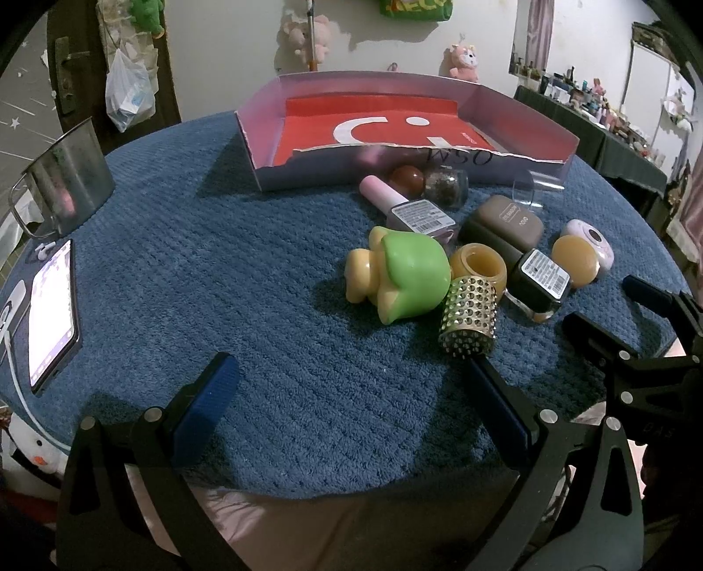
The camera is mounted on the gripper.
- camera range to the surface at x=451, y=496 (mm): 74
- Euclidean distance the surface at x=393, y=490 to the surface at x=128, y=352 (mm): 146
- the surface at x=527, y=293 z distance from camera (mm): 120
- the surface at x=125, y=280 range from camera (mm): 141
- camera range to the surface at x=393, y=490 (mm): 78
- distance the surface at x=419, y=169 to the surface at x=125, y=280 (mm): 226
